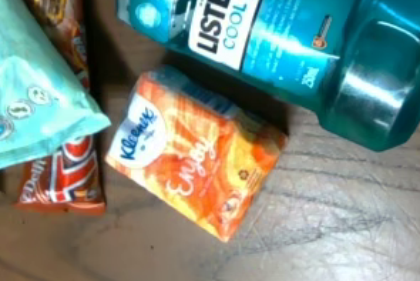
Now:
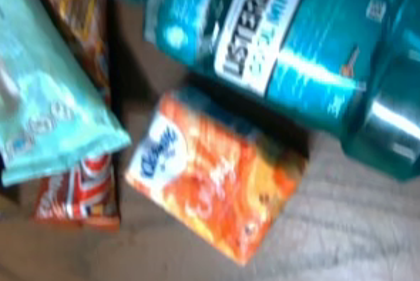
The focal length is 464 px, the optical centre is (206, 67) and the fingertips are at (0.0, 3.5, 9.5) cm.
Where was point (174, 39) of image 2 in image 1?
[147, 17]
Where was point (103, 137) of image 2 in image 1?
[82, 120]
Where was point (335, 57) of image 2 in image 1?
[307, 29]
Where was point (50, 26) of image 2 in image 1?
[24, 10]
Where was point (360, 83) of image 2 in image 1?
[333, 53]
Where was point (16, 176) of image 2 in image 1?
out of view
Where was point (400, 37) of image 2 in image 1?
[371, 6]
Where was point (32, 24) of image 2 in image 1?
[4, 9]
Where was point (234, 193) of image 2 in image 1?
[214, 170]
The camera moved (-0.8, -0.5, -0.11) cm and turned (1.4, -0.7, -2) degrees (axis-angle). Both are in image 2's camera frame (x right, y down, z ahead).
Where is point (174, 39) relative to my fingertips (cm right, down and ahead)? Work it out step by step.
In image 1: (147, 17)
Lens distortion: small
With the camera's turn undone = (147, 17) rotated by (-1.4, 0.7, 2) degrees = (154, 27)
Parallax in x = 154 - 174 = -20 px
Pixels from centre = 154 - 206 = -52 px
Depth = (focal length · move right - pixels from centre · move ahead) / parallax = (464 · (-0.8) - (-52) · (-0.11)) / (-20) = (-371.2 - 5.72) / (-20) = -376.92 / (-20) = 18.8 cm
Right of the camera = (x - centre x) · depth / focal length = (174 - 206) · 18.8 / 464 = -1.3 cm
Down from the camera = (y - centre y) · depth / focal length = (39 - 67) · 18.8 / 464 = -1.1 cm
From the fingertips = (right, down, depth) - fingertips = (-1.3, -1.1, 18.8) - (0.0, 3.5, 9.5) = (-1.3, -4.6, 9.3) cm
Between the fingers? no
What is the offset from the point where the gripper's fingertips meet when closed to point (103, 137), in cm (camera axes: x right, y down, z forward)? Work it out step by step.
In image 1: (82, 120)
Lens distortion: small
With the camera's turn undone = (82, 120) rotated by (-1.4, 0.7, 2) degrees = (86, 127)
Parallax in x = 86 - 103 = -17 px
Pixels from centre = 86 - 206 = -120 px
Depth = (focal length · move right - pixels from centre · move ahead) / parallax = (464 · (-0.8) - (-120) · (-0.11)) / (-17) = (-371.2 - 13.2) / (-17) = -384.4 / (-17) = 22.6 cm
Right of the camera = (x - centre x) · depth / focal length = (103 - 206) · 22.6 / 464 = -5.0 cm
Down from the camera = (y - centre y) · depth / focal length = (137 - 67) · 22.6 / 464 = 3.4 cm
From the fingertips = (right, down, depth) - fingertips = (-5.0, 3.4, 22.6) - (0.0, 3.5, 9.5) = (-5.0, -0.1, 13.1) cm
Between the fingers? no
